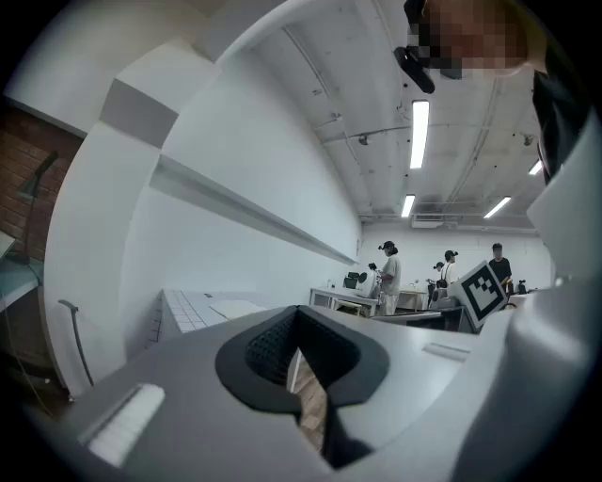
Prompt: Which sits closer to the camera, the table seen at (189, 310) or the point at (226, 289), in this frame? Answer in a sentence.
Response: In the depth comparison of the table seen at (189, 310) and the point at (226, 289), the closer one is the table seen at (189, 310).

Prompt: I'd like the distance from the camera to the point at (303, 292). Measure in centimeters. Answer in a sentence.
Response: The camera sees the point at (303, 292) at a depth of 198.8 cm.

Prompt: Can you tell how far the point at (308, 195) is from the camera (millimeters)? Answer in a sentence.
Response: The distance between the lens and the point at (308, 195) is 1777 mm.

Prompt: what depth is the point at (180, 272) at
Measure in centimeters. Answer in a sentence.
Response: The point at (180, 272) has a depth from the camera of 73.7 cm.

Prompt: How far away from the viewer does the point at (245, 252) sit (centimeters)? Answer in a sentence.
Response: The distance between the lens and the point at (245, 252) is 118.4 cm.

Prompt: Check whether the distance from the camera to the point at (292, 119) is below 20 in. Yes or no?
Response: No

